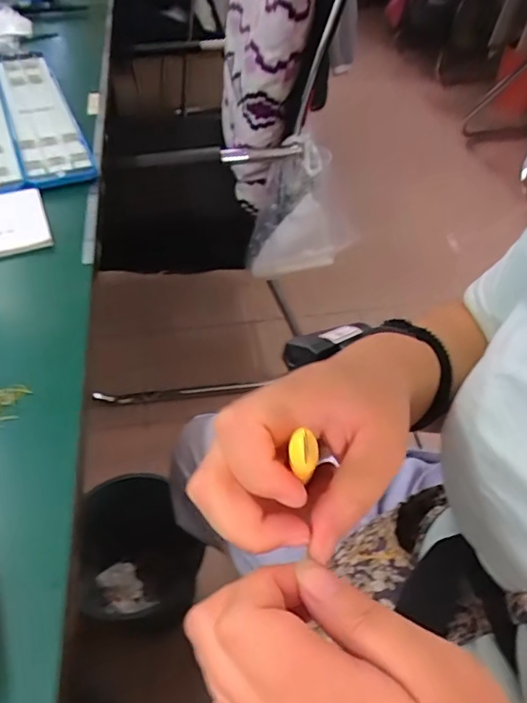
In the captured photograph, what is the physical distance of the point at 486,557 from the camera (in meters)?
0.268

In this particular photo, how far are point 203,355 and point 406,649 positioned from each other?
126.9cm

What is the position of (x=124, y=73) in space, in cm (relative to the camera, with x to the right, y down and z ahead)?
(-38.0, -76.1, 144.3)

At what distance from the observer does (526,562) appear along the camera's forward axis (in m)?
0.234

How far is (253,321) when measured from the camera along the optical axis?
140.2 centimetres

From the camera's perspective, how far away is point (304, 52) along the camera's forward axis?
75.5 centimetres

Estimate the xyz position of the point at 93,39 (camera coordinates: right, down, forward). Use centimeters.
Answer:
(-30.7, -56.2, 95.1)

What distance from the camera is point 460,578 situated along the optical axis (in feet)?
1.070

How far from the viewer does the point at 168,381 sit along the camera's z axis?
1406 mm

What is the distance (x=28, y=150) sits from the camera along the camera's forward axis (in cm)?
67.2

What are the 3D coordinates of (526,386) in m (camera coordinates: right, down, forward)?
(0.124, 0.017, 0.243)

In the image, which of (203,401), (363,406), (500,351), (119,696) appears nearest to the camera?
(363,406)

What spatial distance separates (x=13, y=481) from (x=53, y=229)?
393mm

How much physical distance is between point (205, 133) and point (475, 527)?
131.3 centimetres

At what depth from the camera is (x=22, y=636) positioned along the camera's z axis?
338mm

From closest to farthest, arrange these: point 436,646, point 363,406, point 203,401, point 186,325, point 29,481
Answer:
point 436,646 < point 363,406 < point 29,481 < point 203,401 < point 186,325

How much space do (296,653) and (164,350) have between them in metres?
1.252

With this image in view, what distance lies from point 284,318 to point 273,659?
1258 millimetres

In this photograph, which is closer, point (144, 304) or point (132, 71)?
point (144, 304)

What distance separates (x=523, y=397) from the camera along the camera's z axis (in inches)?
9.55

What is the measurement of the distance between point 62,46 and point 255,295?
686mm

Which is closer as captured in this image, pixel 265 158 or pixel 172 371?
pixel 265 158

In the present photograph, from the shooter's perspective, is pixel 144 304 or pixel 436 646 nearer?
pixel 436 646
